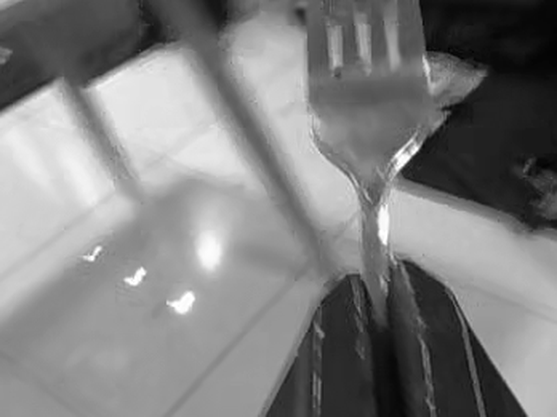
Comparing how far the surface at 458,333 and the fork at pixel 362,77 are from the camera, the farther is the fork at pixel 362,77.
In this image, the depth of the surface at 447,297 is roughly 88 millimetres.
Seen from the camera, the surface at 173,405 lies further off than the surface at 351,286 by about 864 millimetres.
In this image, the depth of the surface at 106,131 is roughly 1247 millimetres.
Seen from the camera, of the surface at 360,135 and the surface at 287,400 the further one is the surface at 360,135.
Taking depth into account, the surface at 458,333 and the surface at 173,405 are 939 millimetres apart.
